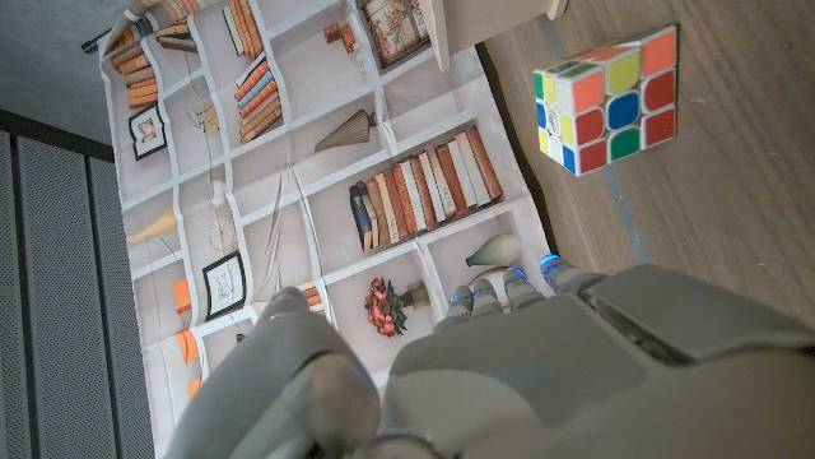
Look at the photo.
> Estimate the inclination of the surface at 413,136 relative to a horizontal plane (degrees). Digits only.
88
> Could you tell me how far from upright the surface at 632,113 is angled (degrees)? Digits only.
1
